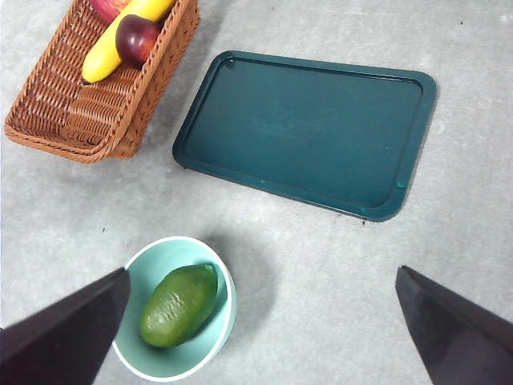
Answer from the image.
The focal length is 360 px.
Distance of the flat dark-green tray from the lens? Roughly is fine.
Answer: Seen from the camera, the flat dark-green tray lies at a depth of 0.40 m.
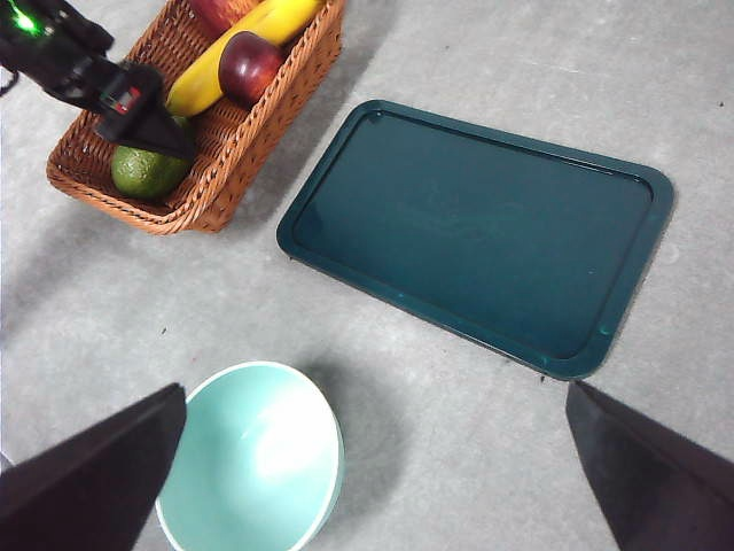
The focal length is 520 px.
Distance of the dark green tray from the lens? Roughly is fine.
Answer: Seen from the camera, the dark green tray lies at a depth of 0.39 m.
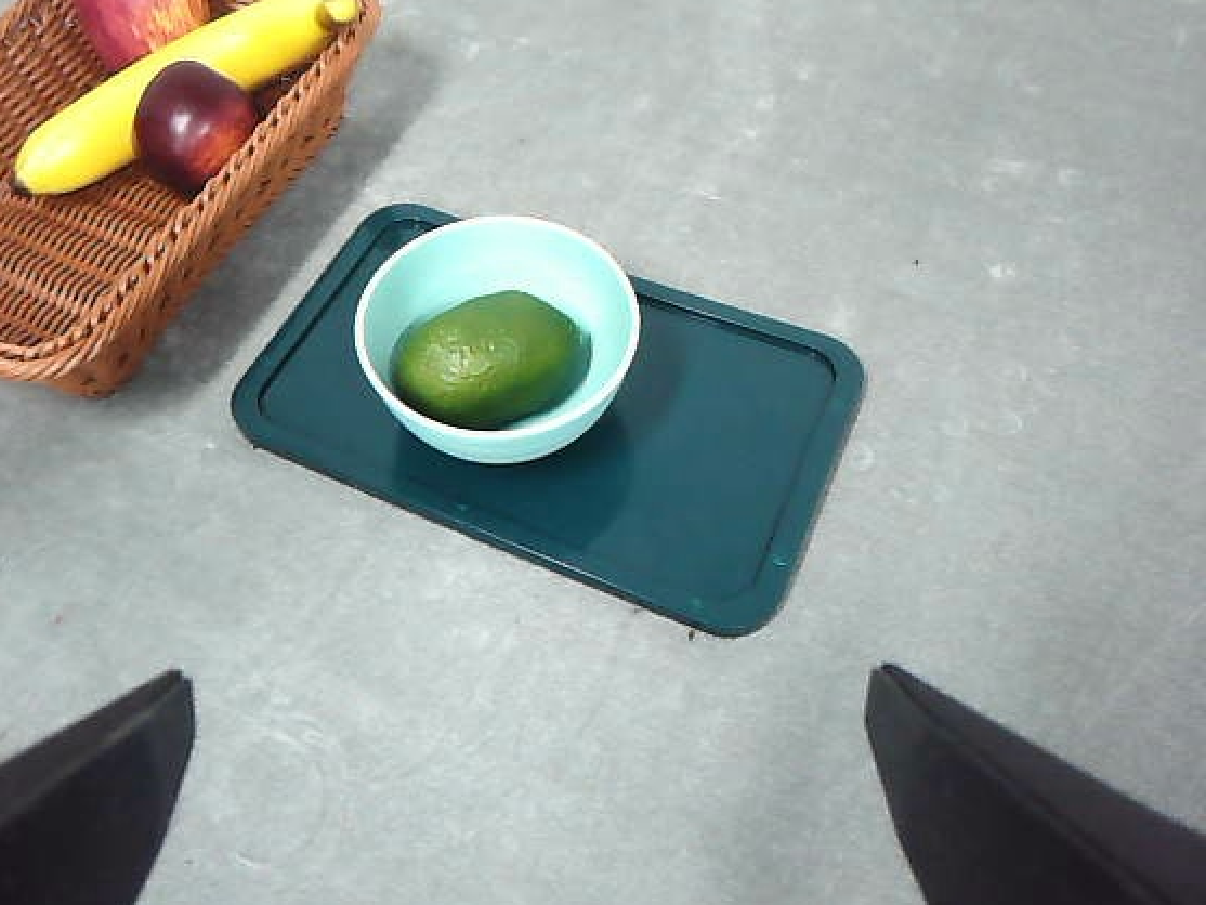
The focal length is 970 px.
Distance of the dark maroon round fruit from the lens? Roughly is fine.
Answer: Seen from the camera, the dark maroon round fruit lies at a depth of 0.48 m.
